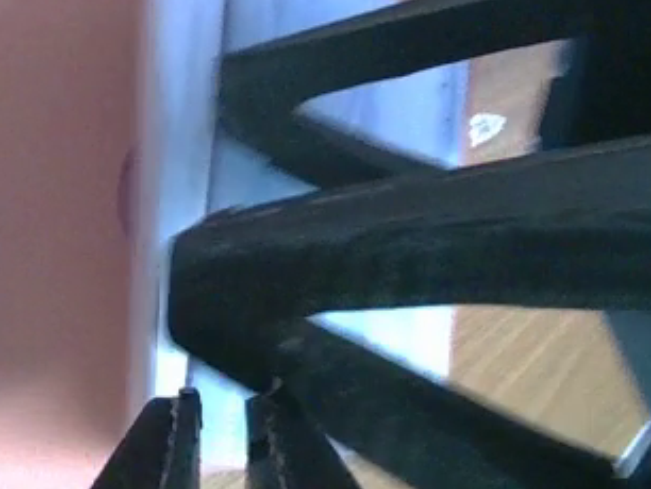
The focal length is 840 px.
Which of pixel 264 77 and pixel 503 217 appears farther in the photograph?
pixel 264 77

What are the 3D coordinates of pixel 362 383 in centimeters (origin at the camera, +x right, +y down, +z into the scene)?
(0.4, 1.5, 9.5)

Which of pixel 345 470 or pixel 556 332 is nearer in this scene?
pixel 345 470

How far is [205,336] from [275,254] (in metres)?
0.015

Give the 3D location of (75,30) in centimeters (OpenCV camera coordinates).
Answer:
(-4.2, -3.6, 13.4)

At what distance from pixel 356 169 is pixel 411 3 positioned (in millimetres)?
29

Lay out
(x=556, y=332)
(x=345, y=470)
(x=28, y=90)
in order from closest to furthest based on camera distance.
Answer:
1. (x=345, y=470)
2. (x=28, y=90)
3. (x=556, y=332)

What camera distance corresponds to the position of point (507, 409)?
0.844 ft

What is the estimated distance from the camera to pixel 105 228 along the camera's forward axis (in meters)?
0.143

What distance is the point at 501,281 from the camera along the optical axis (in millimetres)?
82

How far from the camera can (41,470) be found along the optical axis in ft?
0.461

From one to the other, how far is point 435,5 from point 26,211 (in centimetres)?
7.3

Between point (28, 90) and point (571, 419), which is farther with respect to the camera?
point (571, 419)

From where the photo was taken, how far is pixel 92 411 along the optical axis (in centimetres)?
14.6

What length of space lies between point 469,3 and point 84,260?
0.076 m

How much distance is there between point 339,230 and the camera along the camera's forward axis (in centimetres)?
8.5

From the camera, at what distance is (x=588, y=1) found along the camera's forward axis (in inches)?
5.19

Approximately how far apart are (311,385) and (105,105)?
0.070m

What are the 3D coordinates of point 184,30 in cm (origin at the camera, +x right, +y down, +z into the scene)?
(-2.3, -3.5, 13.2)

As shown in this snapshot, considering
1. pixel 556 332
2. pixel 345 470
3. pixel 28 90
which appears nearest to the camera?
pixel 345 470

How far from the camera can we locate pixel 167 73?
128 mm

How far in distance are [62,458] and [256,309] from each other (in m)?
0.071

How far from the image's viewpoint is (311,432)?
83 mm
